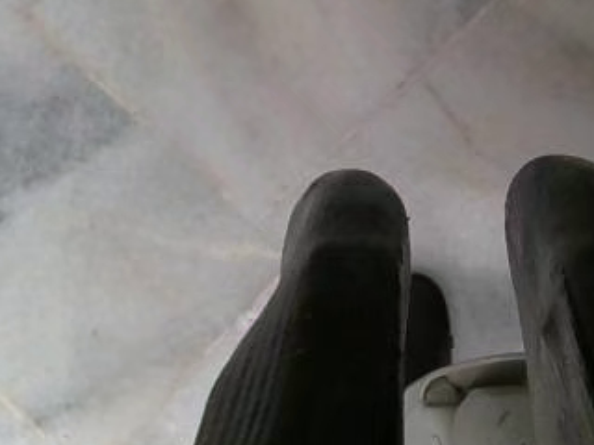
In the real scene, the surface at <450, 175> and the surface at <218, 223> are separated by 0.198 m, point to point.
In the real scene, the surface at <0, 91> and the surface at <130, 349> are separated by 0.240 m, point to point.
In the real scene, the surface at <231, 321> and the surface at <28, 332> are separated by 0.167 m, point to point.
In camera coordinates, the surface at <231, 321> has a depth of 0.648 m.
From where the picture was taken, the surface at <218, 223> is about 0.646 m away.
